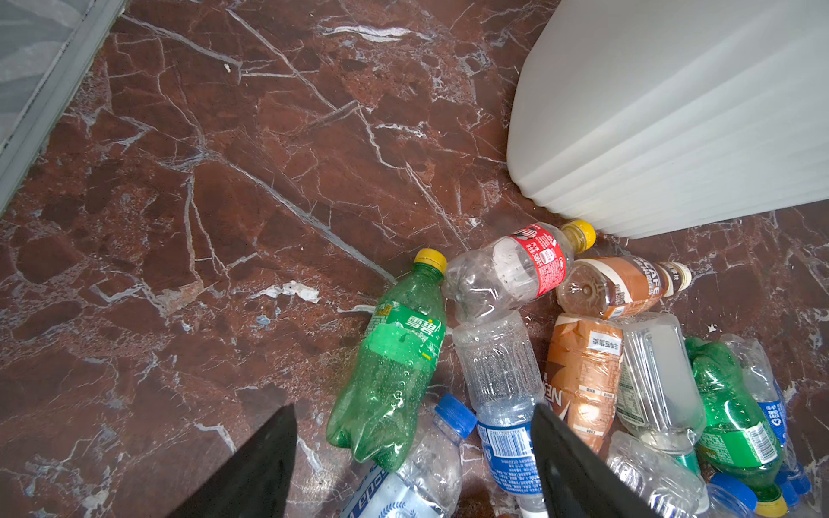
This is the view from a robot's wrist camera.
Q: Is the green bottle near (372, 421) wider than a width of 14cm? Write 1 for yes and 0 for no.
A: 0
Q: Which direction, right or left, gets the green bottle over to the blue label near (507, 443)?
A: right
